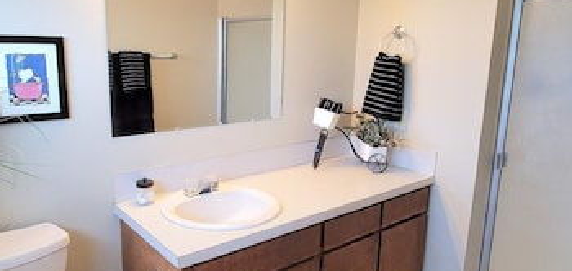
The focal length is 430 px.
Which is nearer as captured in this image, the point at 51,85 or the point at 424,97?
the point at 51,85

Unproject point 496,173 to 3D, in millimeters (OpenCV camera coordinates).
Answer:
(1040, 190, 2295)

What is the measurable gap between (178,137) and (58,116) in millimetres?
531

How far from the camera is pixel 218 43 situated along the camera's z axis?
1.96m

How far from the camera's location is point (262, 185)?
6.72 ft

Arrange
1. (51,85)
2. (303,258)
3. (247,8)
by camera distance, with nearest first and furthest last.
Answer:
(51,85) → (303,258) → (247,8)

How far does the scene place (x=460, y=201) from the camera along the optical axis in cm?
227

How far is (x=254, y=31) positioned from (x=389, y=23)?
2.58 ft

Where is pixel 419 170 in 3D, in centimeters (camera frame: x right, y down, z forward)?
(70, 19, 239)

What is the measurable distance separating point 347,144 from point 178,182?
1.13 meters

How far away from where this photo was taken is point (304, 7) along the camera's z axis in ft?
7.36

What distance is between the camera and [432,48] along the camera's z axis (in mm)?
2248

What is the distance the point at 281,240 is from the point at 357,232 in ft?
1.47

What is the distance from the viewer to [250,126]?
214 centimetres

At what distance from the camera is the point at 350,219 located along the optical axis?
1.91 m

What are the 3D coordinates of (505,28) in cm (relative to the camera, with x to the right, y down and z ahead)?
(102, -51, 213)

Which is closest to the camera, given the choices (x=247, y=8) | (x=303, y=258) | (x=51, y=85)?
(x=51, y=85)

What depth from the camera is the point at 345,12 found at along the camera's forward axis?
2.44 m

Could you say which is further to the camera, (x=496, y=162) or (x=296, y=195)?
(x=496, y=162)

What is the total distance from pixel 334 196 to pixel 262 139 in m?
0.49

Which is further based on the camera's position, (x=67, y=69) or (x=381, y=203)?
(x=381, y=203)

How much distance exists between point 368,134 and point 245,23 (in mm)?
899

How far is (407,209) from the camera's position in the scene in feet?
7.30
